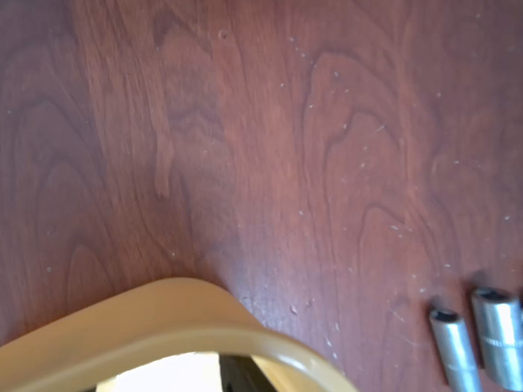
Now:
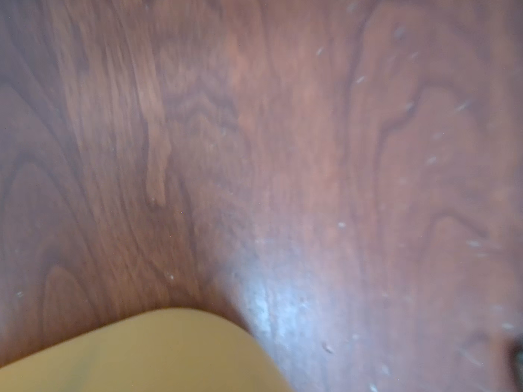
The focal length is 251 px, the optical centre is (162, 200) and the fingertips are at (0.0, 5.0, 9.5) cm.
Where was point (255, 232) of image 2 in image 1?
[237, 218]
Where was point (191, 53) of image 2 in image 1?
[190, 83]
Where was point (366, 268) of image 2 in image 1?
[320, 246]
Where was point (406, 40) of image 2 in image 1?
[341, 79]
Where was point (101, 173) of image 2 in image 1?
[120, 171]
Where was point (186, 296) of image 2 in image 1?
[184, 269]
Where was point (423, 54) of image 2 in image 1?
[353, 90]
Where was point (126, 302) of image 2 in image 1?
[136, 275]
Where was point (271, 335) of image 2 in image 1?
[250, 300]
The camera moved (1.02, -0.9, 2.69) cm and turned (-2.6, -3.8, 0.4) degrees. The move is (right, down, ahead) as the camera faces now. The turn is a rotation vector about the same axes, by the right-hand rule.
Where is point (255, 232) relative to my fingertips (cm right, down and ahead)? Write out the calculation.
Match in image 1: (237, 218)
Lens distortion: small
Corrected for the turn = (237, 218) rotated by (2.6, 3.8, -0.4) degrees = (255, 206)
Disparity in y = 206 − 232 = -26 px
Pixels from centre = 206 − 200 = 6 px
Depth = (focal length × move down − pixels from centre × move ahead) / disparity = (251 × (-0.9) − 6 × 2.69) / (-26) = (-225.9 − 16.14) / (-26) = -242.04 / (-26) = 9.3 cm
Right of the camera = (x − centre x) × depth / focal length = (255 − 162) × 9.3 / 251 = 3.4 cm
Down from the camera = (y − centre y) × depth / focal length = (232 − 200) × 9.3 / 251 = 1.2 cm
From the fingertips = (right, down, depth) − fingertips = (3.4, 1.2, 9.3) − (0.0, 5.0, 9.5) = (3.4, -3.8, -0.2) cm
Between the fingers? no
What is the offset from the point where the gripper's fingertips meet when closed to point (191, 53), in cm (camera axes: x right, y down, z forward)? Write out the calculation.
Match in image 1: (190, 83)
Lens distortion: small
Corrected for the turn = (190, 83) rotated by (2.6, 3.8, -0.4) degrees = (207, 67)
Disparity in x = 207 − 191 = 16 px
Pixels from centre = 207 − 162 = 45 px
Depth = (focal length × move right − pixels from centre × move ahead) / disparity = (251 × 1.02 − 45 × 2.69) / 16 = (256.02 − 121.05) / 16 = 134.97 / 16 = 8.4 cm
Right of the camera ≈ 1.0 cm
Down from the camera ≈ -4.6 cm
From the fingertips = (right, down, depth) − fingertips = (1.0, -4.6, 8.4) − (0.0, 5.0, 9.5) = (1.0, -9.6, -1.1) cm
Between the fingers? no
